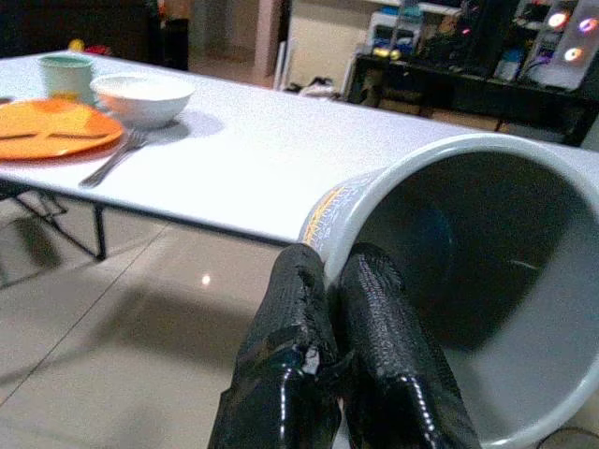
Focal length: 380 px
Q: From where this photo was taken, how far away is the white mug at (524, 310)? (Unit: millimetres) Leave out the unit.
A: 116
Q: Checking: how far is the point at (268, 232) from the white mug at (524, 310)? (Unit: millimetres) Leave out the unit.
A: 297
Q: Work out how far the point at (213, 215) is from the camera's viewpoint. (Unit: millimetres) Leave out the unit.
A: 408
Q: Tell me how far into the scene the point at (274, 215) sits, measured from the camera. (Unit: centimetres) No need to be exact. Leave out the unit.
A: 43
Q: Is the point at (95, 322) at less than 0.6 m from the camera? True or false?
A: false
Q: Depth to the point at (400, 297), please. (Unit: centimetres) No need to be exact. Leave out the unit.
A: 7
